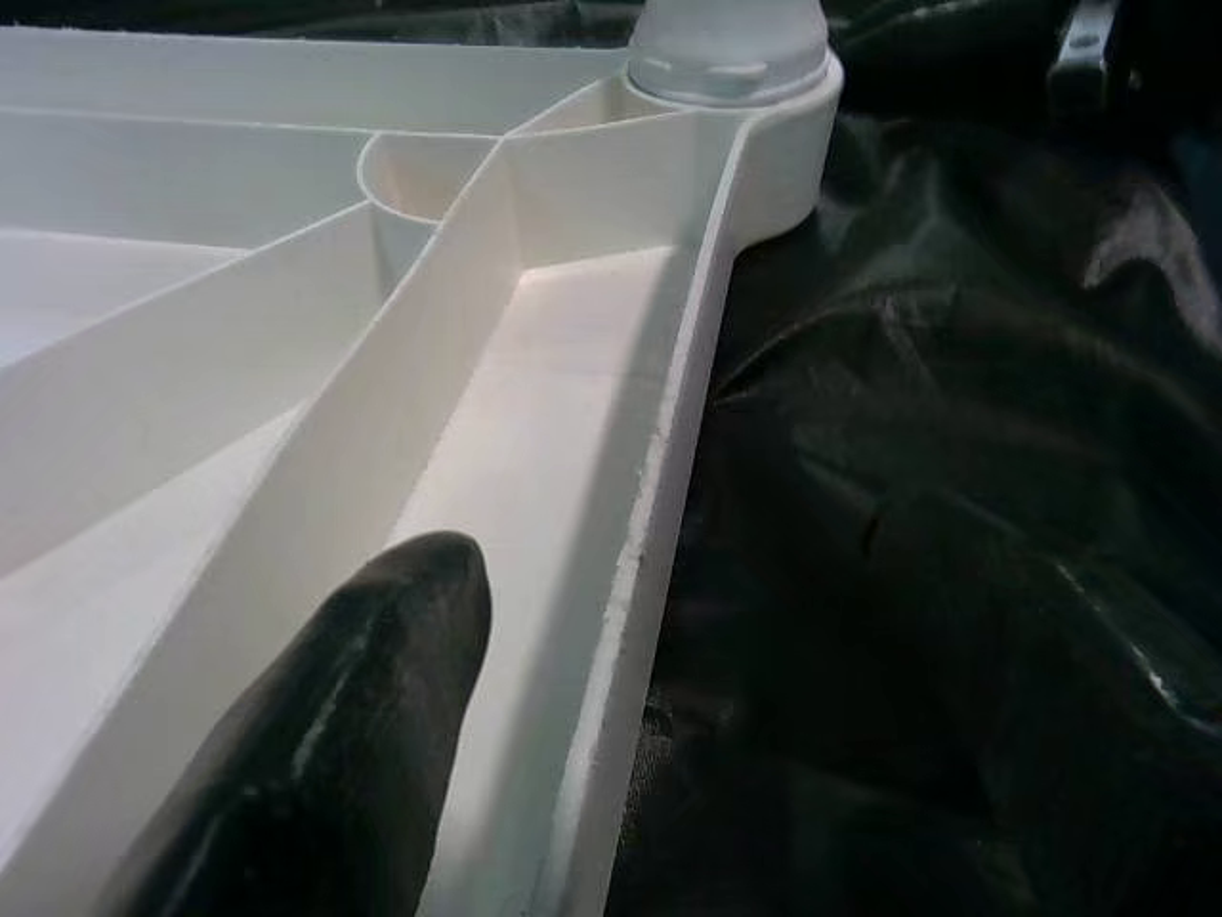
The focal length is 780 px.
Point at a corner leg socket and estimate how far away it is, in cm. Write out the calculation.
Pixel: (736, 86)
Edge pixels: (629, 53), (833, 53)
Size in the image = 833 - 629 = 204 px
Physical size ~ 6.2 cm
Distance from the camera = focal length * physical size / size in the image = 780 * 6.2 / 204 = 23.7 cm
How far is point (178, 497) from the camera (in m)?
0.178
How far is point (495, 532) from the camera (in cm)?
16.6
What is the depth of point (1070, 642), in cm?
6.9
